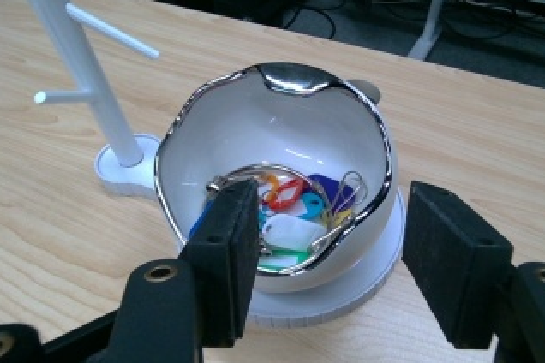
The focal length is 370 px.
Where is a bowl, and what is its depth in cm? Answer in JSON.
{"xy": [280, 122], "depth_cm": 25.4}
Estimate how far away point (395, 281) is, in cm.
25.2
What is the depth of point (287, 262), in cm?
22.0
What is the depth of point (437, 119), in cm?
34.8
